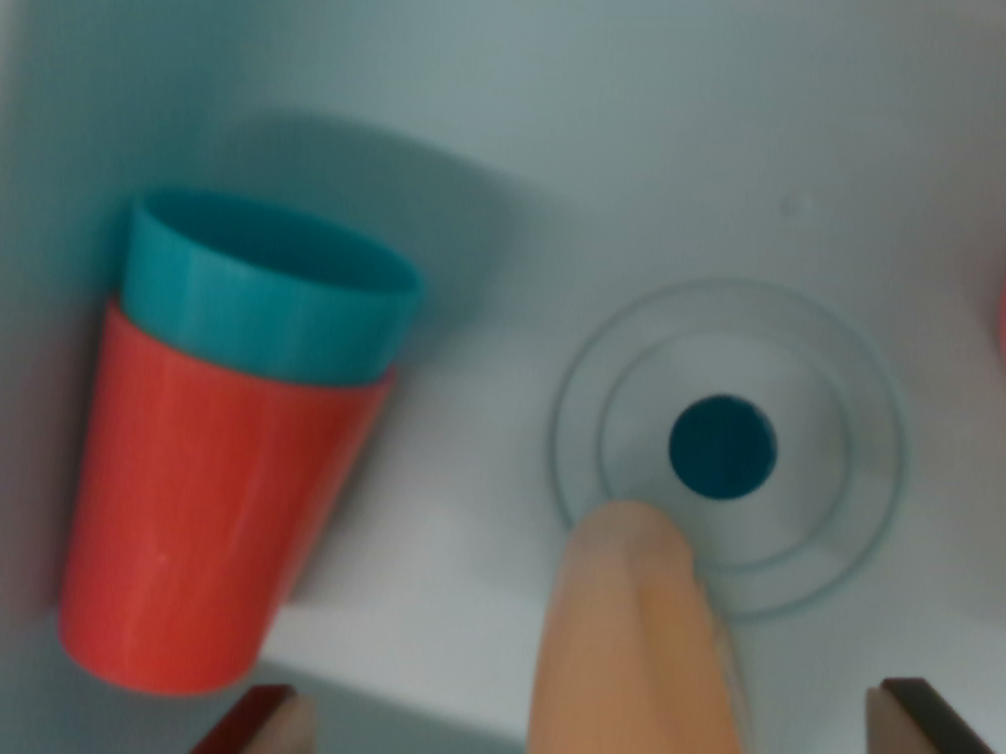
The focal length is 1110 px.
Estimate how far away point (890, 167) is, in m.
0.180
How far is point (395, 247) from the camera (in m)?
0.186
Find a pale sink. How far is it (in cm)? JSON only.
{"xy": [548, 77], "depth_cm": 18.1}
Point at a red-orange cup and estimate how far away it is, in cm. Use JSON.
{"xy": [201, 508], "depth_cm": 15.7}
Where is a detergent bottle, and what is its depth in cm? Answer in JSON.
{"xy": [632, 636], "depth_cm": 14.2}
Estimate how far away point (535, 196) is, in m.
0.184
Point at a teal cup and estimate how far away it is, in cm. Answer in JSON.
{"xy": [265, 285], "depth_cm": 14.7}
